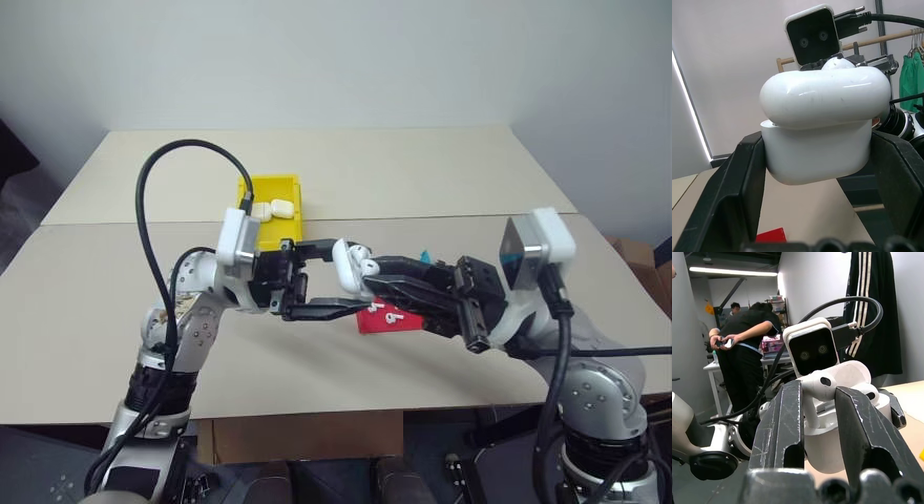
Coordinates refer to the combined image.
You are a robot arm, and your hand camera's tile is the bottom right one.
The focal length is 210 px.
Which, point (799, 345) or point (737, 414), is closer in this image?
point (799, 345)

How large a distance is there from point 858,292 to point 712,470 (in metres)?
1.066

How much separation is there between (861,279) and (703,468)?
1.068 metres

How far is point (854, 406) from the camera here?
0.242 feet

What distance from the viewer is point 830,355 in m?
0.196

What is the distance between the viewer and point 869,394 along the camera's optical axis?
5.92 inches

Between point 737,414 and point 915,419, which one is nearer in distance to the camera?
point 737,414

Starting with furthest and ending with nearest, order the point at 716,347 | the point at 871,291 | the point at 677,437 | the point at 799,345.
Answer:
the point at 716,347 → the point at 871,291 → the point at 677,437 → the point at 799,345

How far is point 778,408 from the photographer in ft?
0.240

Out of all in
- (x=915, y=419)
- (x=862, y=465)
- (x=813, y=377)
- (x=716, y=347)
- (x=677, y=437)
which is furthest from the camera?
(x=716, y=347)

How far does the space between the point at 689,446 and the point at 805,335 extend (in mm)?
230

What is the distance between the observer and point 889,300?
3.459ft

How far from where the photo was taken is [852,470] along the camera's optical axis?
0.072 metres

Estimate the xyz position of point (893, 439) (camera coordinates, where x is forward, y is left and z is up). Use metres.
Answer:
(0.062, -0.029, -0.019)

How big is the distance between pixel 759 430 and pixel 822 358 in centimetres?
14.0

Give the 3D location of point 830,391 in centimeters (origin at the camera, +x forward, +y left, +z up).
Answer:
(10.0, -1.6, -0.6)

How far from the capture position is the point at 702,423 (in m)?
0.324

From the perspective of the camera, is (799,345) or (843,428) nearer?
(843,428)

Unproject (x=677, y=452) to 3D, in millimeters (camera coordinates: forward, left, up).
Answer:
(288, 165, -103)

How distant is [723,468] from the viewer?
305 mm

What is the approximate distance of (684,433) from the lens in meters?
0.283

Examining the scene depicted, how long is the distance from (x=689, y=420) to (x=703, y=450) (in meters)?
0.048
